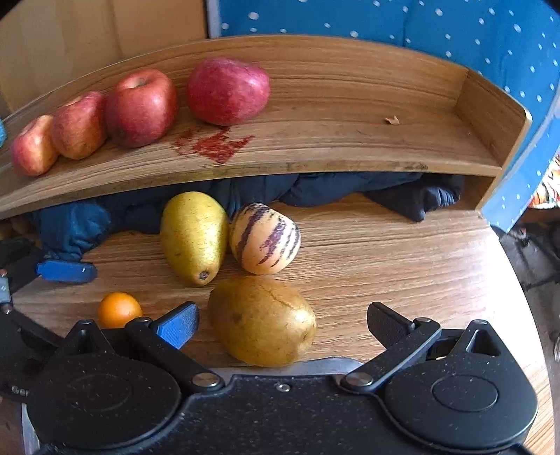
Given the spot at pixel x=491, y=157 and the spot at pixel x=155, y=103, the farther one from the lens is the spot at pixel x=491, y=157.
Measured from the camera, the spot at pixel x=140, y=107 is 156 millimeters away.
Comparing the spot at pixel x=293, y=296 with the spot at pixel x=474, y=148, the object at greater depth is the spot at pixel x=474, y=148.
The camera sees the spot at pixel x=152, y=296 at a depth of 186 millimeters.
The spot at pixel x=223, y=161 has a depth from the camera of 178 millimeters.
